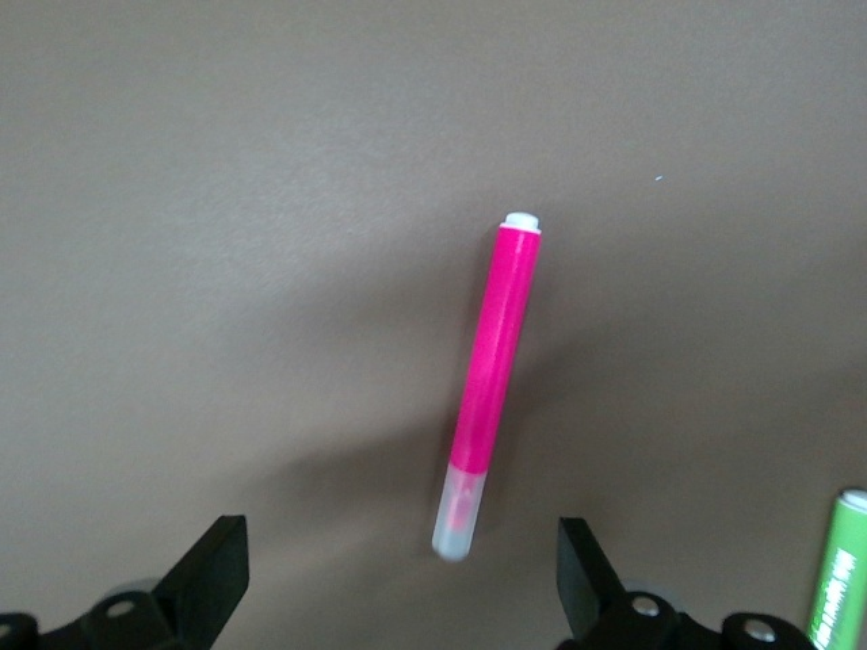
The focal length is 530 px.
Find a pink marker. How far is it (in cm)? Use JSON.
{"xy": [519, 236], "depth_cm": 17.3}
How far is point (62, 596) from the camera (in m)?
0.200
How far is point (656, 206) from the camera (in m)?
0.188
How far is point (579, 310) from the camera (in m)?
0.193
